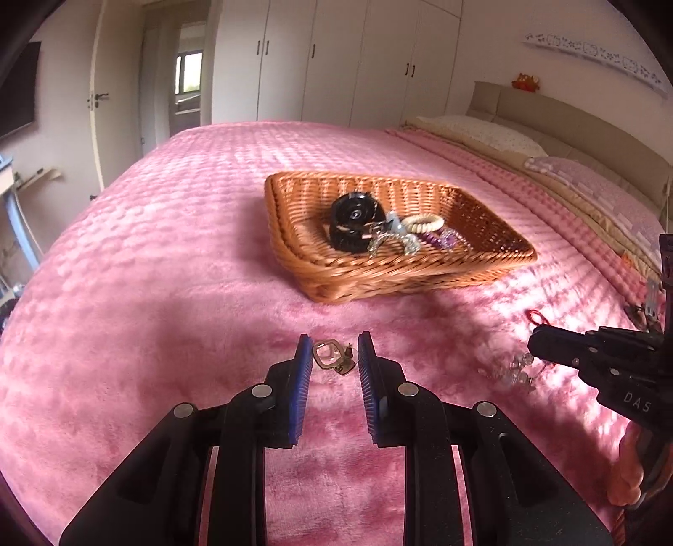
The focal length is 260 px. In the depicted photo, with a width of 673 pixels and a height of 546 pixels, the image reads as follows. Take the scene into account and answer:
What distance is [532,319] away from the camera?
0.770ft

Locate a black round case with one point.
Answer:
(351, 222)

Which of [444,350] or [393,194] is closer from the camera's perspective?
[444,350]

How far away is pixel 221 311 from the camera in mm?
191

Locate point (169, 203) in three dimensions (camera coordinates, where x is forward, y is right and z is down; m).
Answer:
(0.323, -0.254, -0.112)

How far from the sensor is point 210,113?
5.006 ft

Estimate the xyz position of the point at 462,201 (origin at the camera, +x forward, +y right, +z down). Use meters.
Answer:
(0.345, 0.189, -0.115)

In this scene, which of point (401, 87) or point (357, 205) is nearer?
point (357, 205)

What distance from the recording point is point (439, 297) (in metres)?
0.24

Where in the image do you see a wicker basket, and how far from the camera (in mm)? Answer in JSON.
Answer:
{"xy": [483, 269], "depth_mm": 200}

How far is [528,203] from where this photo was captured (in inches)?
24.82

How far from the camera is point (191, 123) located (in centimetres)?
327.9

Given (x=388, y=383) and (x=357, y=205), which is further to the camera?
(x=357, y=205)

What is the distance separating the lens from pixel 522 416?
0.471 feet

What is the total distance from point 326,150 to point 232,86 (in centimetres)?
149.3

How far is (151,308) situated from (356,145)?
31.45 inches

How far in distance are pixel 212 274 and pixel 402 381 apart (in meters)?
0.20

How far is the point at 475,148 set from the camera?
100.3cm

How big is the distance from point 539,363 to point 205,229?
0.39 m
